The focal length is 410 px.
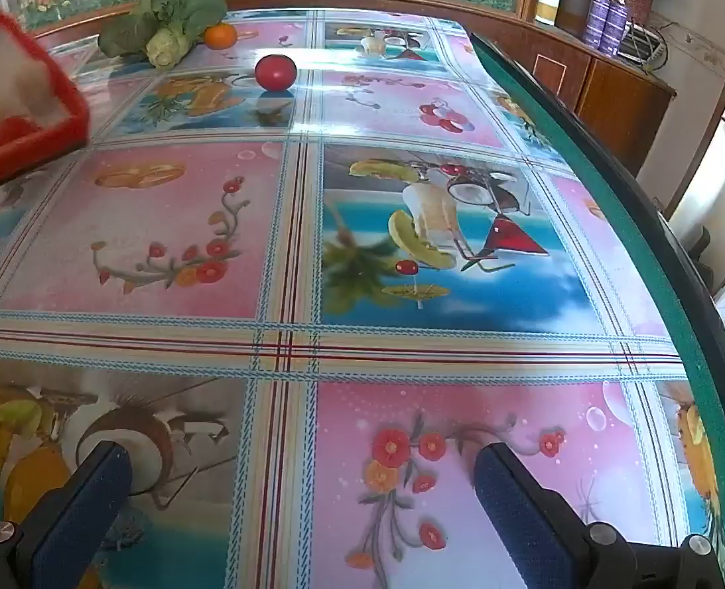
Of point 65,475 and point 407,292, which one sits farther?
point 407,292

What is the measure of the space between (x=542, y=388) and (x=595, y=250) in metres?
0.102

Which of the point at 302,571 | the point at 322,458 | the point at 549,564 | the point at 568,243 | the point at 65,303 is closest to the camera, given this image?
the point at 549,564

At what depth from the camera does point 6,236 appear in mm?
152

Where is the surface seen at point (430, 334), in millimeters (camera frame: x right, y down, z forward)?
(24, 14, 143)

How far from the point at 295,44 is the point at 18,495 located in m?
0.441

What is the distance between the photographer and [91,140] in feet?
0.706

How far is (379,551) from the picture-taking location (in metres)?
0.093

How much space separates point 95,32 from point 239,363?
1363 millimetres

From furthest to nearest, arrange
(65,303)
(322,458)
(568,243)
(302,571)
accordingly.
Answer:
(568,243) > (65,303) > (322,458) > (302,571)

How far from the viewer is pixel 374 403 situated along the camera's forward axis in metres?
0.123

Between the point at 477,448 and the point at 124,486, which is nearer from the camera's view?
the point at 124,486

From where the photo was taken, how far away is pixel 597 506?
10.5 cm

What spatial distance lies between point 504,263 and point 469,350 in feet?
0.175

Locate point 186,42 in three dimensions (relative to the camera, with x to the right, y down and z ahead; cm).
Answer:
(-15.7, -24.8, 31.2)

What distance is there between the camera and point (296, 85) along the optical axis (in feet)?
0.942

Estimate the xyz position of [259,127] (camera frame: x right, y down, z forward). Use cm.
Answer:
(-6.0, -10.4, 23.1)

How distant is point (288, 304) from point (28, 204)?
0.171m

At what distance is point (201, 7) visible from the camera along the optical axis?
31.1cm

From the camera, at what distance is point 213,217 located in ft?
0.564

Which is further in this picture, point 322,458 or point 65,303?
point 65,303

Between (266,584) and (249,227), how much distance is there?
13.7 centimetres

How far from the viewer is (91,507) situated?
2.72 inches
